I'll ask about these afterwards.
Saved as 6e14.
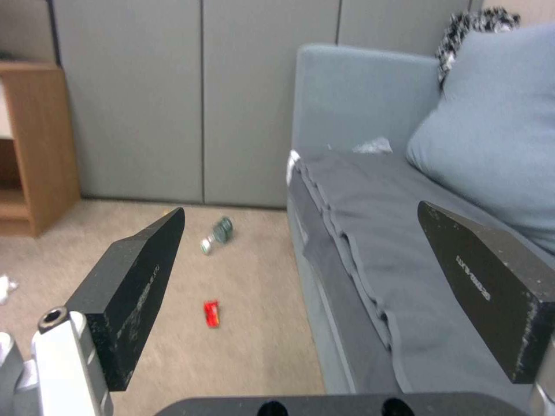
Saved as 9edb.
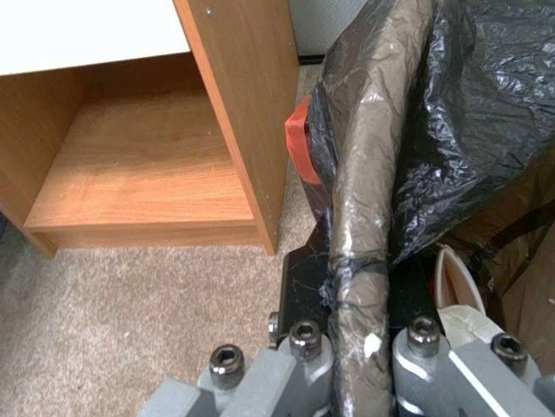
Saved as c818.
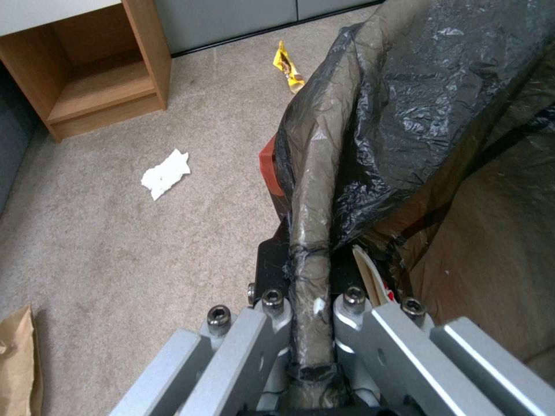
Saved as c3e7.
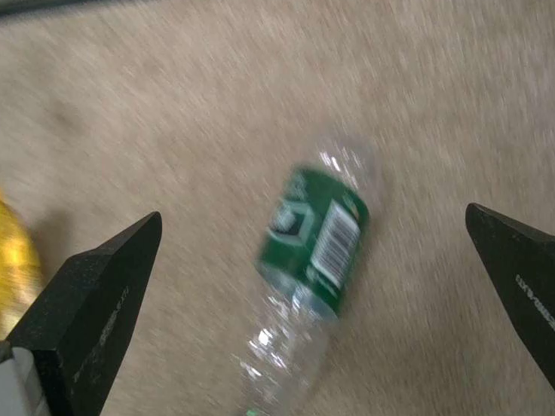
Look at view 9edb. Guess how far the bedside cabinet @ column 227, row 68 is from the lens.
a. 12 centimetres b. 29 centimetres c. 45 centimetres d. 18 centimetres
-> c. 45 centimetres
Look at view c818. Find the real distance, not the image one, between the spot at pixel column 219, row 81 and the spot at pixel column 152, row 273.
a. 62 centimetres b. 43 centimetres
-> a. 62 centimetres
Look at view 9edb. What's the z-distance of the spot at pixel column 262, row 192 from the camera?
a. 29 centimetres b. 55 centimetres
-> b. 55 centimetres
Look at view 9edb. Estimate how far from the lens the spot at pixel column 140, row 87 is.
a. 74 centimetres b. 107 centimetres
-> a. 74 centimetres
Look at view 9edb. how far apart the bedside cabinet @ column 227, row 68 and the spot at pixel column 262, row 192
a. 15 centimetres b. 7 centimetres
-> a. 15 centimetres
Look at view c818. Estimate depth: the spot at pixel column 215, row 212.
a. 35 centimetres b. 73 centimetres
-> b. 73 centimetres
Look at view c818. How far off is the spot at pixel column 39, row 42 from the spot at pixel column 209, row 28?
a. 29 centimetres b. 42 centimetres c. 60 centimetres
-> c. 60 centimetres
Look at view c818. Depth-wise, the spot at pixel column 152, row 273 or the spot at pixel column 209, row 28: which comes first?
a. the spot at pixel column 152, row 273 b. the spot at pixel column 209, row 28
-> a. the spot at pixel column 152, row 273
